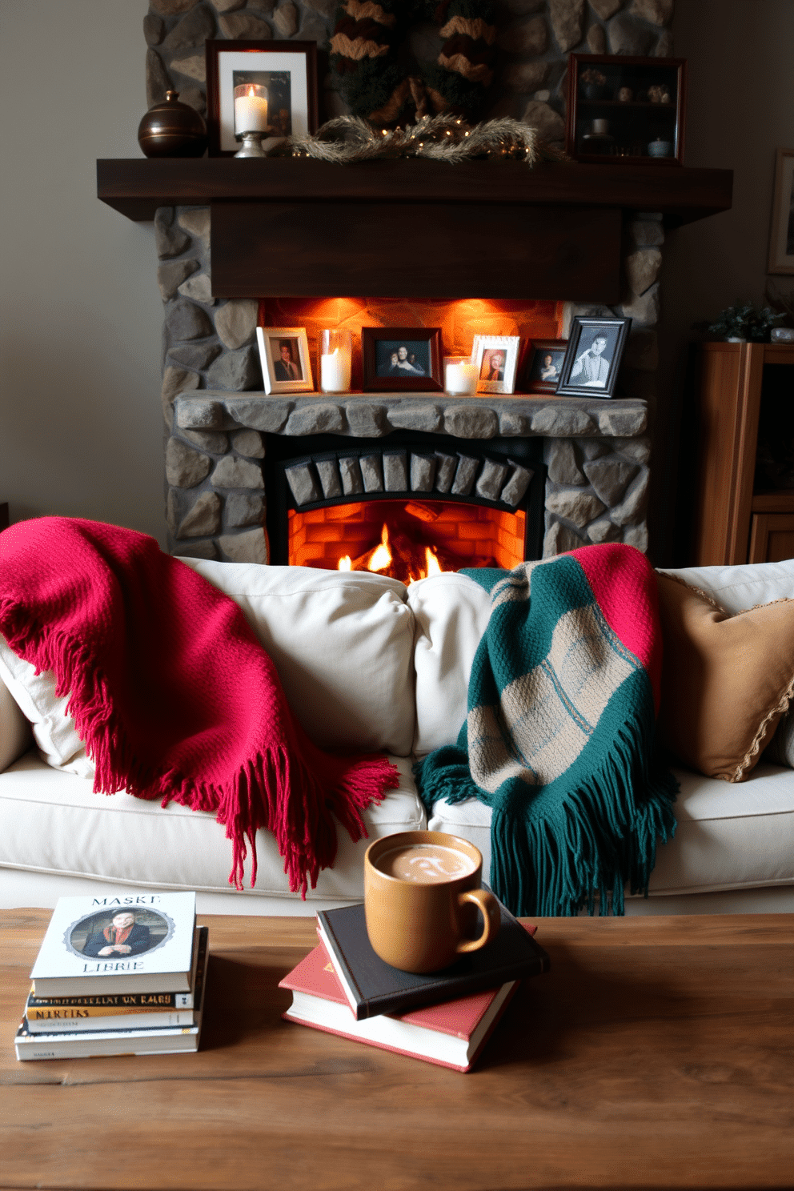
how far away is the red book near (395, 1030) from point (474, 799)
Roughly is fine.
approx. 2 feet
how far point (683, 928) from point (307, 876)
Roughly is fine.
approx. 2 feet
What depth does the camera see point (618, 1020) at? Roughly is fine.
approx. 5 feet
